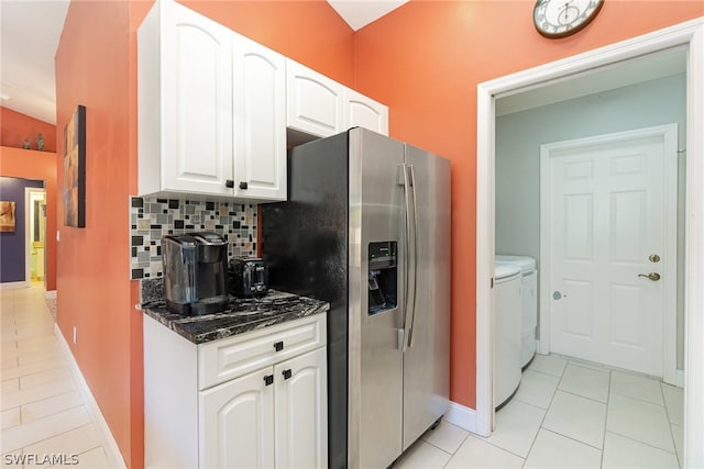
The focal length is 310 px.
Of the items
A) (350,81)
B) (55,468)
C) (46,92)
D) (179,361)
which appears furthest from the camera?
(46,92)

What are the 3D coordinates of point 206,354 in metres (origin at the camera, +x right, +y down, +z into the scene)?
(-0.52, 0.43, 1.11)

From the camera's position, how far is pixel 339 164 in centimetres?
152

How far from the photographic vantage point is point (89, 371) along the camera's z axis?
2.20 m

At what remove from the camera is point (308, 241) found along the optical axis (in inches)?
65.9

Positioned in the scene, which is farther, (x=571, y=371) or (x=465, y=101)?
(x=571, y=371)

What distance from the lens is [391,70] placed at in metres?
2.48

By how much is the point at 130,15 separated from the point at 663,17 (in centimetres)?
252

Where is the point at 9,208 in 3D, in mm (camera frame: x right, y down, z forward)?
(-6512, -502, 5918)

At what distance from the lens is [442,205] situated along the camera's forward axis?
1.98m

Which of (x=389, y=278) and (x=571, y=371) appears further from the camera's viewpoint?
(x=571, y=371)

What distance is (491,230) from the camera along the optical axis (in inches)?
78.0

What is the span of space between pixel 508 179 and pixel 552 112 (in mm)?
776

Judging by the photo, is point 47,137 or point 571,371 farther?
point 47,137

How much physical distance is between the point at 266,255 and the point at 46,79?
4643 mm

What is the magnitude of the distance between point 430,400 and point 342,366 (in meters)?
0.75

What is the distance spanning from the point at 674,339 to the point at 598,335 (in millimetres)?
518

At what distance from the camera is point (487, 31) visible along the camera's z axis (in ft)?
6.52

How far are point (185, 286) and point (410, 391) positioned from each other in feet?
4.26

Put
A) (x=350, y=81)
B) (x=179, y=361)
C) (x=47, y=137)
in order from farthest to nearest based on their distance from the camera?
(x=47, y=137) > (x=350, y=81) > (x=179, y=361)

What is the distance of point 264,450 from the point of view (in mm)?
1271

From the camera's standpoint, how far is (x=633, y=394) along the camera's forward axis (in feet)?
8.04

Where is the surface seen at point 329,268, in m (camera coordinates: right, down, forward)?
(-0.11, 0.17, 1.56)
